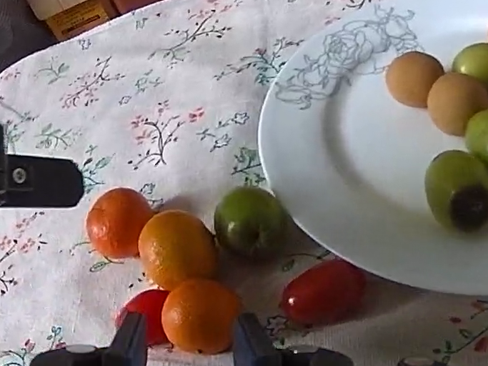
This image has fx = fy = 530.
How long is the oblong red tomato at pixel [328, 292] from one end to the other? -> 0.032 meters
closer to camera: the oblong red tomato at pixel [328, 292] or the white plate? -> The oblong red tomato
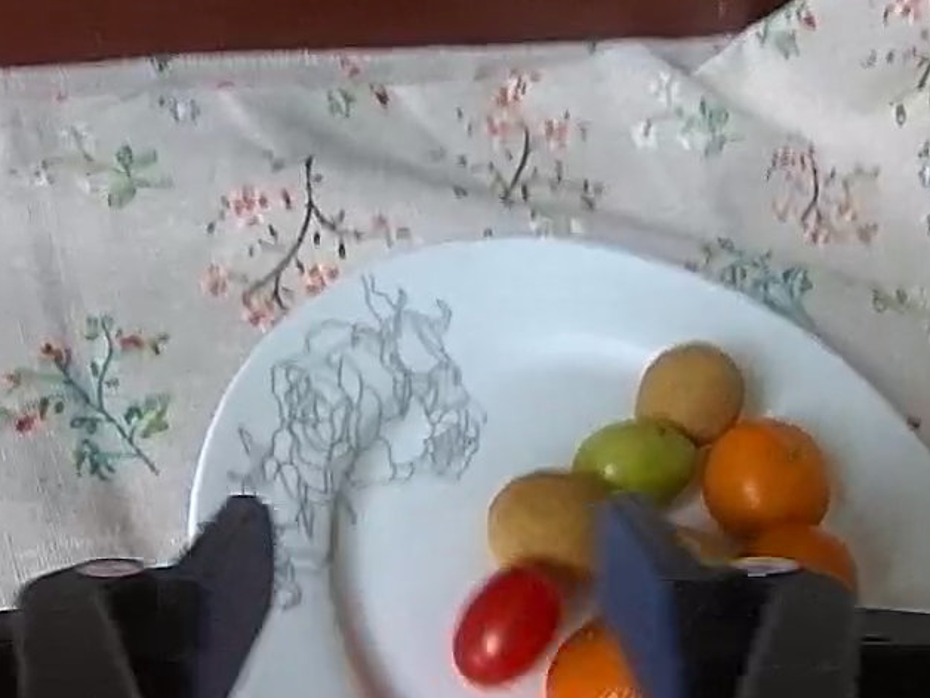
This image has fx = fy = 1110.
closer to camera: the red cherry tomato at pixel [510, 624] or the white plate? -> The red cherry tomato
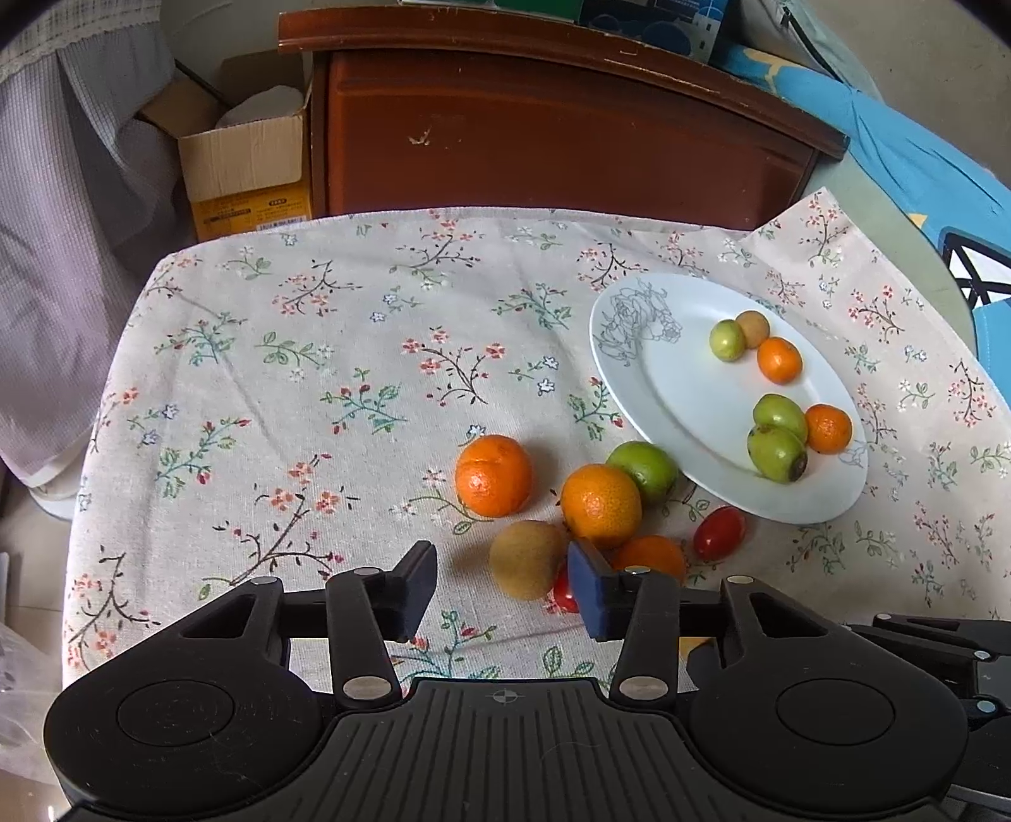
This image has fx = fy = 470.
closer to camera: the small orange at pixel [493, 466] or the green fruit at pixel [777, 452]? -> The small orange
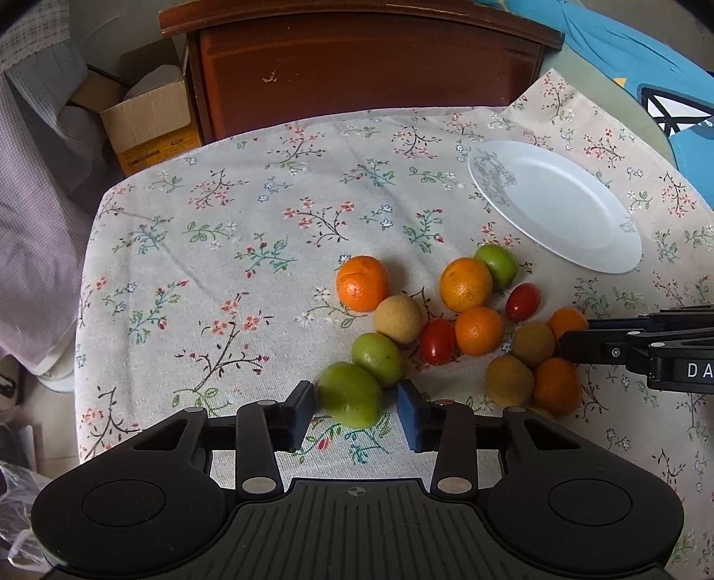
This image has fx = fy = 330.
closer to camera: the white plate or the floral cloth? -> The floral cloth
